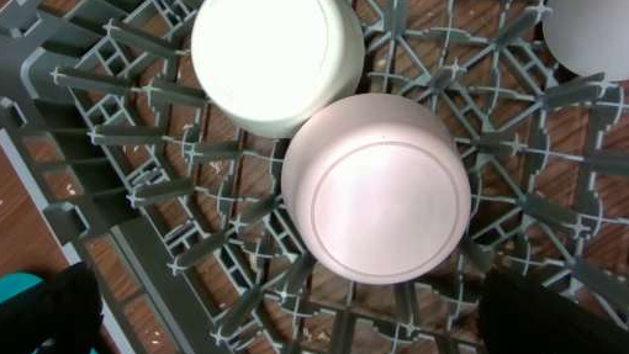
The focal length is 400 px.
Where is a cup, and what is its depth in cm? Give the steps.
Position in the image: (375, 189)
Opposite edges: (334, 103), (420, 274)
Apparent span = √((420 − 334)² + (274 − 103)²) = 191 px
True span ≈ 10.9 cm
Distance = focal length × true span ÷ apparent span = 400 × 10.9 ÷ 191 = 22.8 cm
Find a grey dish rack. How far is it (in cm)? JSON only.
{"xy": [79, 73], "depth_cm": 29.5}
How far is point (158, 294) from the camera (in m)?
0.299
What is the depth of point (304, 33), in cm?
23.5
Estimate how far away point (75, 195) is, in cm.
30.1
